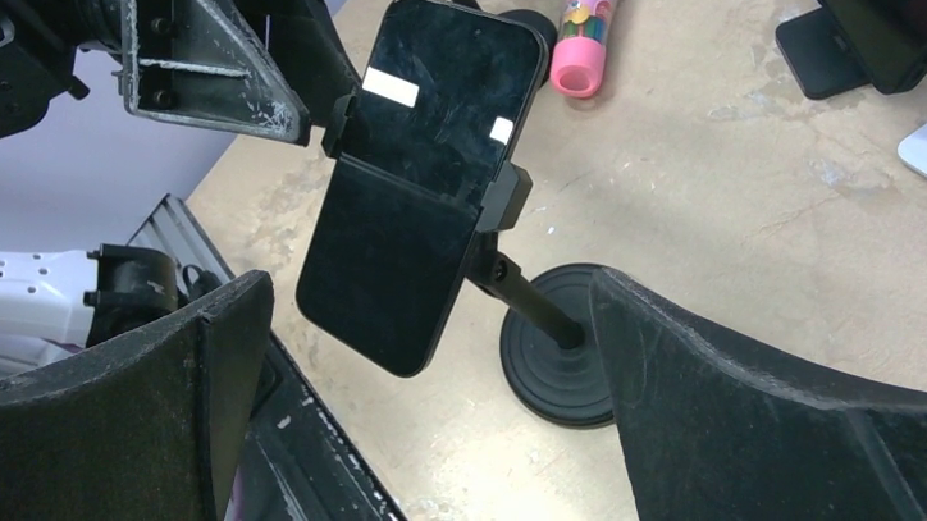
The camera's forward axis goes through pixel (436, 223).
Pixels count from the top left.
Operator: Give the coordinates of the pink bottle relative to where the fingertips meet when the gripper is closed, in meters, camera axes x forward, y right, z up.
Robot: [0.293, 0.115, 0.145]
